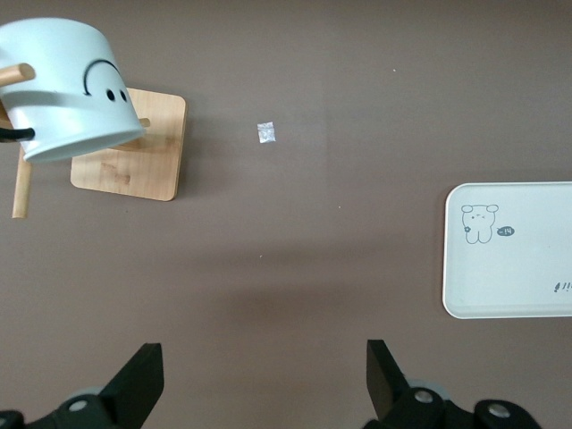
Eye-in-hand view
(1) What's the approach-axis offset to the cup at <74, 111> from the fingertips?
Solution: 10.0 cm in the pointing direction.
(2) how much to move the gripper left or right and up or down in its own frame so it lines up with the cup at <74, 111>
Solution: You'd move 14.8 cm to the left and 13.3 cm up.
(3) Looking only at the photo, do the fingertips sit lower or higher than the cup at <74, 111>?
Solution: The fingertips are lower in the photo.
